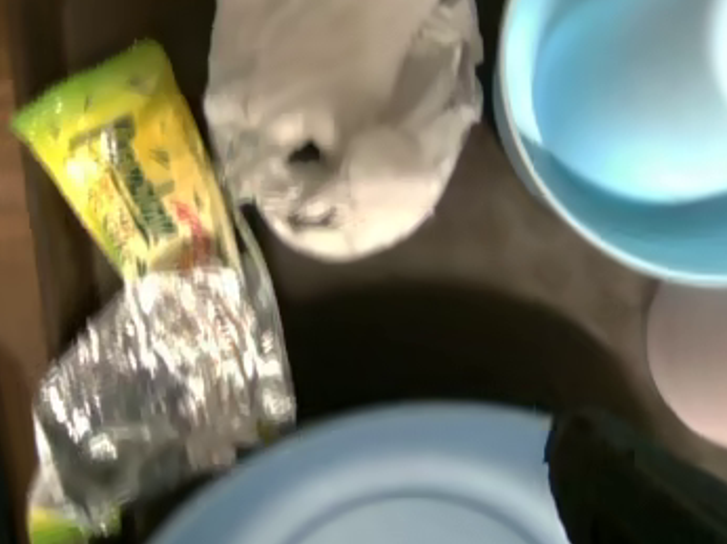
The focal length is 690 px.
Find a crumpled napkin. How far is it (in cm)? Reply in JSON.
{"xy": [341, 76], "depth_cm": 20.0}
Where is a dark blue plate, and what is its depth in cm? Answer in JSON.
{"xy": [370, 503], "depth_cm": 22.7}
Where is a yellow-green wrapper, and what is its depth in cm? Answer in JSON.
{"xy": [118, 160], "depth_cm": 21.3}
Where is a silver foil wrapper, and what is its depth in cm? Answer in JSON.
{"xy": [171, 366], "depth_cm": 21.6}
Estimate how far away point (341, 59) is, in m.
0.200
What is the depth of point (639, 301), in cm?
23.0
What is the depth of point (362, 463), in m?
0.217
